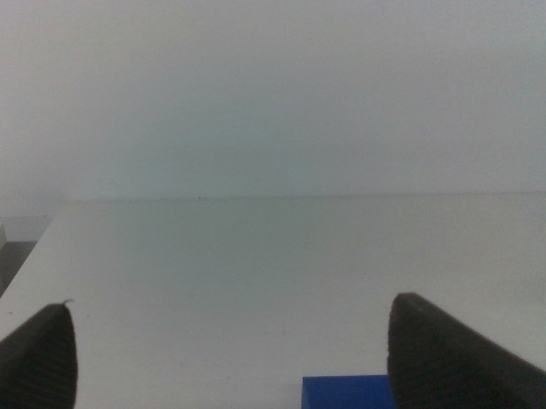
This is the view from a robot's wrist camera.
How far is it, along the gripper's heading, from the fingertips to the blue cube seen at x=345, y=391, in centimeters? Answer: 14.1 cm
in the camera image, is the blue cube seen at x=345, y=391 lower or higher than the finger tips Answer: Lower
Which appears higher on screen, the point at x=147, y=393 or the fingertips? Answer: The fingertips
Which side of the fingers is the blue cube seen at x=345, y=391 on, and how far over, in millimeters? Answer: Right 72 mm
